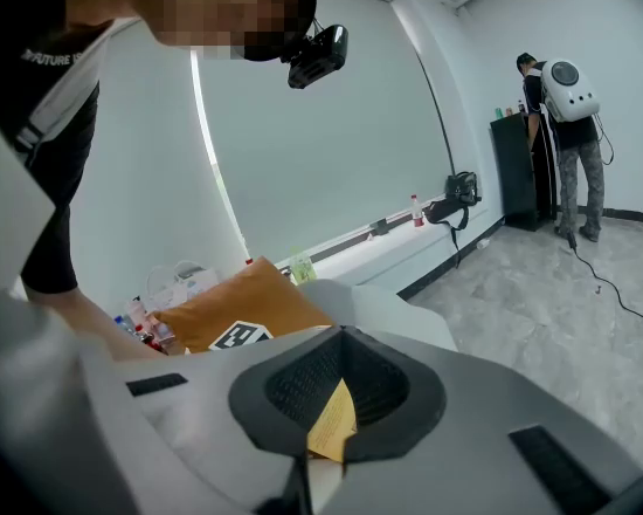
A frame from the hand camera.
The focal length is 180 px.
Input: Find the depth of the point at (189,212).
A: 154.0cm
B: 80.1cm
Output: B: 80.1cm
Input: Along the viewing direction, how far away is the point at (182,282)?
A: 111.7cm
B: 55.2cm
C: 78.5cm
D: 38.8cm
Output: C: 78.5cm
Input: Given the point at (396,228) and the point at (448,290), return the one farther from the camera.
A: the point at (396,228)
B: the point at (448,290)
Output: A: the point at (396,228)
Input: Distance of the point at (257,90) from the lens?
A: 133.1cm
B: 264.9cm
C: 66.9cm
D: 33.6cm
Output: C: 66.9cm
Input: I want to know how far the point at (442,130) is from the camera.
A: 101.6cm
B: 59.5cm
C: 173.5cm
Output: A: 101.6cm
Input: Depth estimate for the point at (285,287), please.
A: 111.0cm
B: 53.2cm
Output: B: 53.2cm
